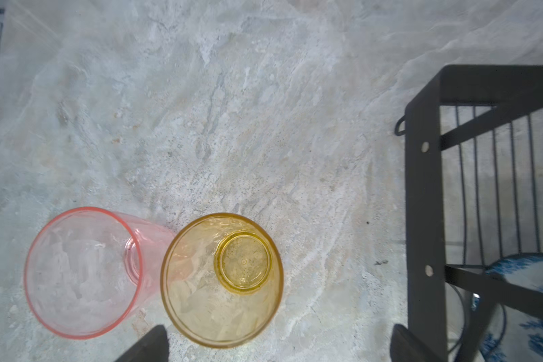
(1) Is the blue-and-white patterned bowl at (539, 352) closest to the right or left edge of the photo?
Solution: right
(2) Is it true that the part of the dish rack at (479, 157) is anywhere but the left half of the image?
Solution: yes
